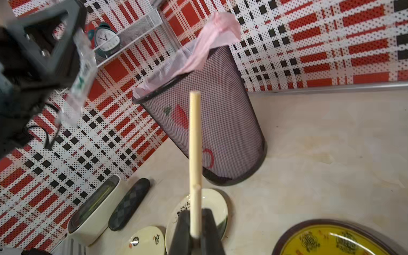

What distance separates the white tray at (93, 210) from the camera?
Approximately 533 mm
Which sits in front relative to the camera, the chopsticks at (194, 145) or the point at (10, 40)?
The chopsticks at (194, 145)
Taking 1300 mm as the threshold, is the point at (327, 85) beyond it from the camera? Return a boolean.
False
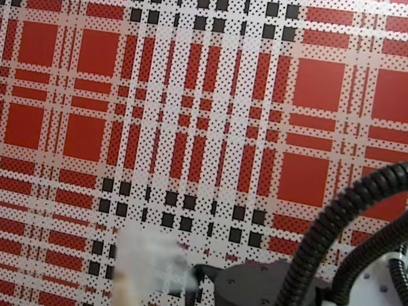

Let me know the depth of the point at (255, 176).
Approximately 701 mm
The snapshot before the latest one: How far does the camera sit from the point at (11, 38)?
Approximately 185 mm
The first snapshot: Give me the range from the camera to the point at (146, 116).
Approximately 802 mm
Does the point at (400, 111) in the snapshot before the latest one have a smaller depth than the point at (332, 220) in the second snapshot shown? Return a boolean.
False
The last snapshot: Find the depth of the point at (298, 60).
Approximately 700 mm
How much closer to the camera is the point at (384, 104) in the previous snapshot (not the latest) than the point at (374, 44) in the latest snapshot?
318 mm
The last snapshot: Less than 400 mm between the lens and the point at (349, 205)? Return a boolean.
True
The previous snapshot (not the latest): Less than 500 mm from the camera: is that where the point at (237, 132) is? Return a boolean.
True
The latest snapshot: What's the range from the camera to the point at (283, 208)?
Approximately 701 mm
